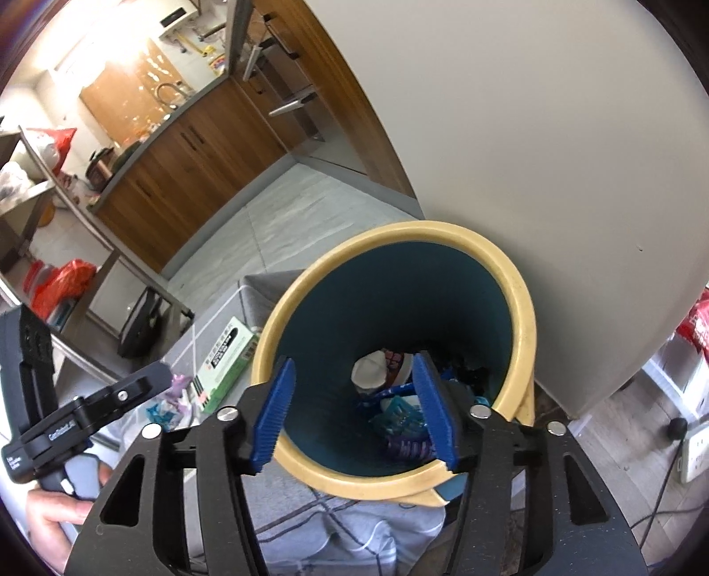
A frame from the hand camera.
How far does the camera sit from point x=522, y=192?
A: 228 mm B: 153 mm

B

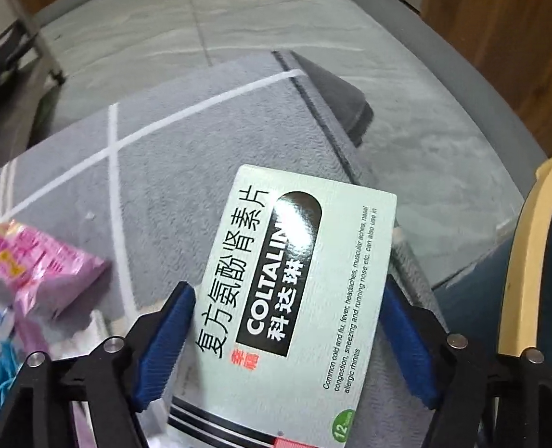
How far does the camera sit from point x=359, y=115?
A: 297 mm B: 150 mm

A

